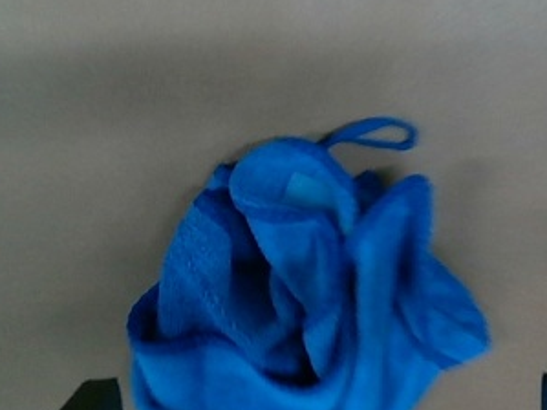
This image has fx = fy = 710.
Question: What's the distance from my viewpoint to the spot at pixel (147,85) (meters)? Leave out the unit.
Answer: 0.270

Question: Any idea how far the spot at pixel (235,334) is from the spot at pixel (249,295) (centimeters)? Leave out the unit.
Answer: 1.4

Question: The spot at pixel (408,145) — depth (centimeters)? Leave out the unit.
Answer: 26.7

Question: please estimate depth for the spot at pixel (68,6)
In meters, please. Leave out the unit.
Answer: 0.264

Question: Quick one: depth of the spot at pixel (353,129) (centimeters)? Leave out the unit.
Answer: 26.6

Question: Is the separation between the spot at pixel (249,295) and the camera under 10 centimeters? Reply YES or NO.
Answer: NO.

